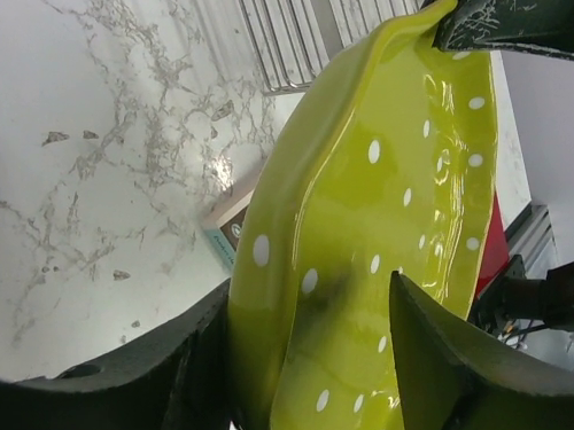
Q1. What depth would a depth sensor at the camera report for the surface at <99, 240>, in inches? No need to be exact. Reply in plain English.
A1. The surface at <99, 240> lies at roughly 11 in from the camera.

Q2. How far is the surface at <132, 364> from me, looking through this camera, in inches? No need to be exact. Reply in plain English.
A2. The scene depth at the surface at <132, 364> is 3 in.

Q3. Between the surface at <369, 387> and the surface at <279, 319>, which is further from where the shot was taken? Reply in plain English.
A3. Depth comparison of the surface at <279, 319> and the surface at <369, 387>: the farther is the surface at <369, 387>.

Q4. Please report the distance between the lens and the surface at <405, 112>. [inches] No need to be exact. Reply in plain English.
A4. The distance between the lens and the surface at <405, 112> is 6 in.

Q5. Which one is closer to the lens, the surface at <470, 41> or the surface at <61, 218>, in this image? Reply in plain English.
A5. Between the surface at <470, 41> and the surface at <61, 218>, the one closer to the camera is the surface at <470, 41>.

